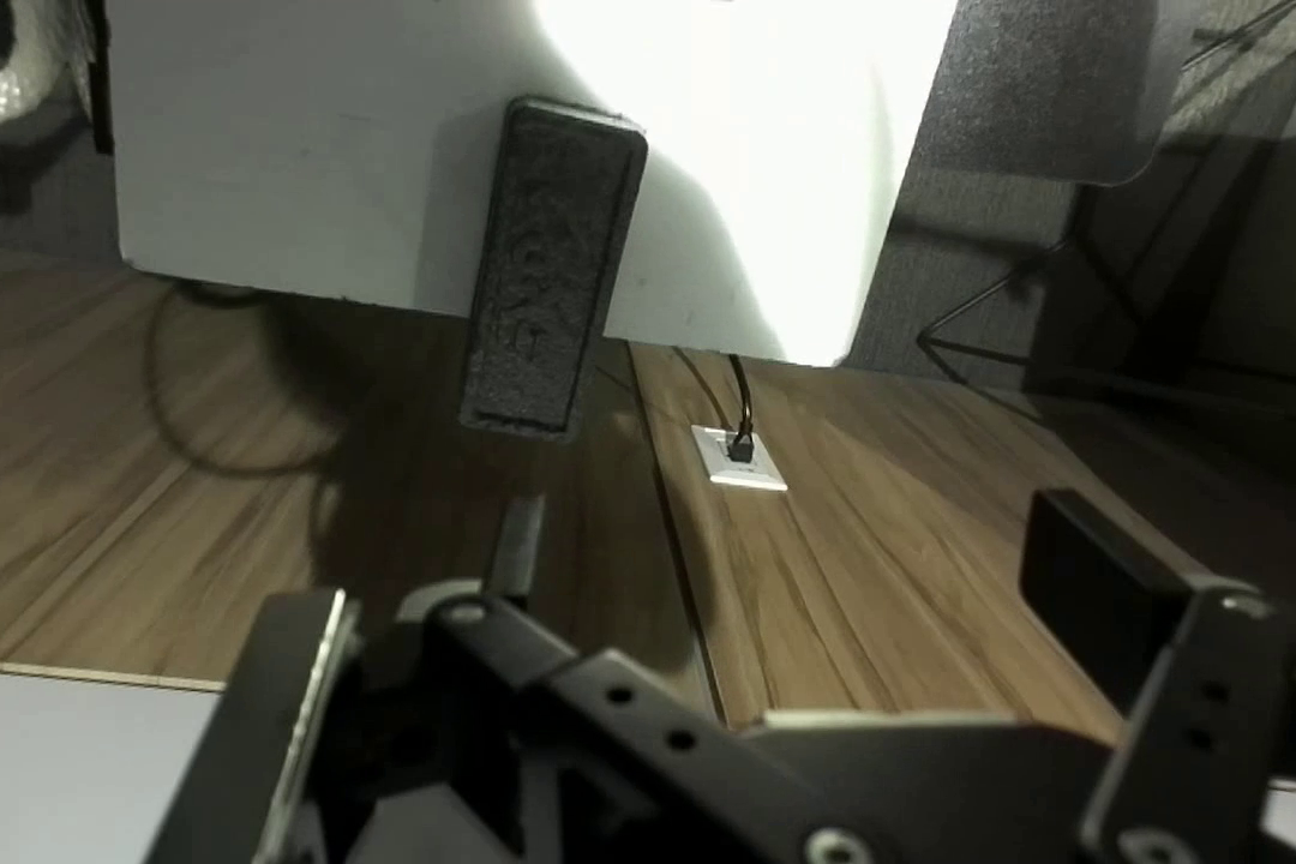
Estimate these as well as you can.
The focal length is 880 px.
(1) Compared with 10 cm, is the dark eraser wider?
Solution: nope
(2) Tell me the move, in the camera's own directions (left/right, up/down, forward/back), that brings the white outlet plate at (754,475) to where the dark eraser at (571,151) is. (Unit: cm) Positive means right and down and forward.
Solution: (-15.7, -14.8, -67.1)
